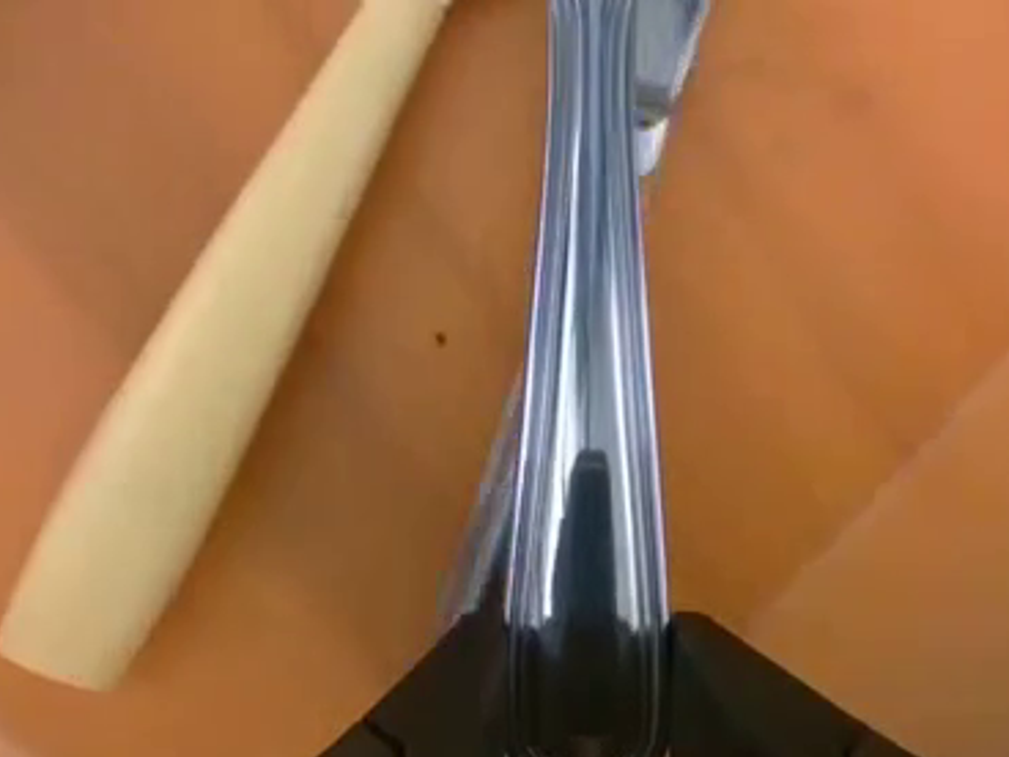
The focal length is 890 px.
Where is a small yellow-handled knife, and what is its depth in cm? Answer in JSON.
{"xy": [209, 412], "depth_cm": 12.1}
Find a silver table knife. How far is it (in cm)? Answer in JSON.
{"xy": [588, 327], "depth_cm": 10.9}
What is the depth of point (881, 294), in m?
0.138
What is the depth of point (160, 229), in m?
0.131
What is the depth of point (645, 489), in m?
0.108
